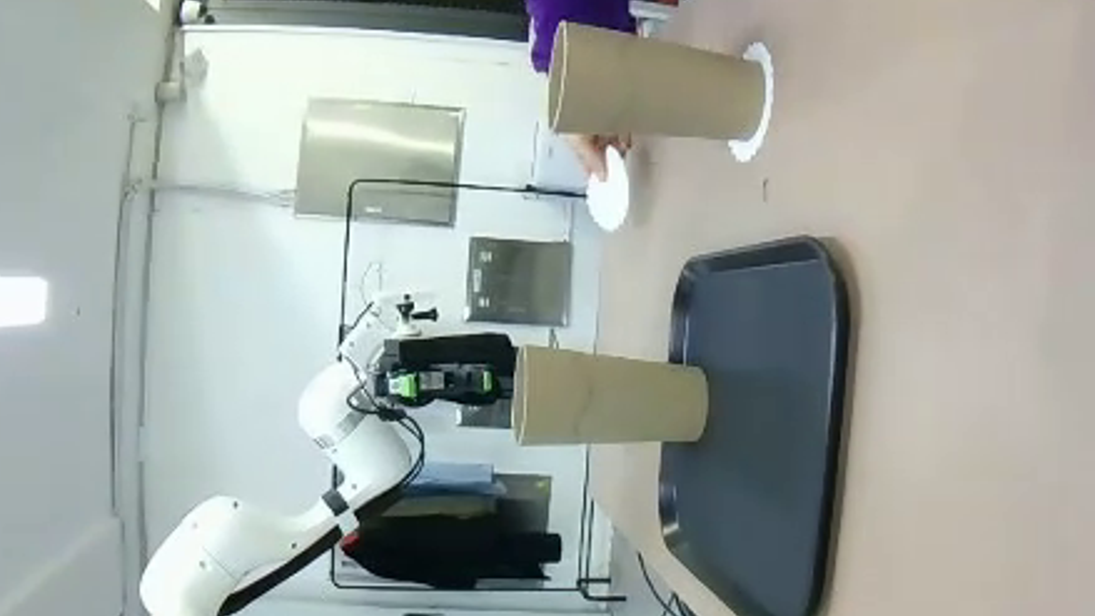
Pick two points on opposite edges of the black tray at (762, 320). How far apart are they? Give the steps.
Actual size ≈ 26.2 cm
Opposite edges: (739, 614), (767, 244)
Size in the image = √((767 - 739)² + (614 - 244)²) = 371 px
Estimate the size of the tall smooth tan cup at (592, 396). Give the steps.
Actual size ≈ 16.2 cm
Opposite edges: (515, 396), (707, 396)
Size in the image = 707 - 515 = 192 px
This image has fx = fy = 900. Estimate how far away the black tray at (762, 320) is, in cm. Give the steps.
Depth = focal length · actual size / size in the image = 900 · 26.2 / 371 = 63.6 cm
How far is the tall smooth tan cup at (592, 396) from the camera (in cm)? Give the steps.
Depth = focal length · actual size / size in the image = 900 · 16.2 / 192 = 75.9 cm
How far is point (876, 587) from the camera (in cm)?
46.5
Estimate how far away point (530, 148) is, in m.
4.386
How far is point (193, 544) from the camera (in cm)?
106.2
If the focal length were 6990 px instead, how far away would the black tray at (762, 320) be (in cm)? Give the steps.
Depth = focal length · actual size / size in the image = 6990 · 26.2 / 371 = 493.6 cm
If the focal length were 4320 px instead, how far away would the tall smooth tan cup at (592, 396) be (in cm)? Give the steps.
Depth = focal length · actual size / size in the image = 4320 · 16.2 / 192 = 364.5 cm
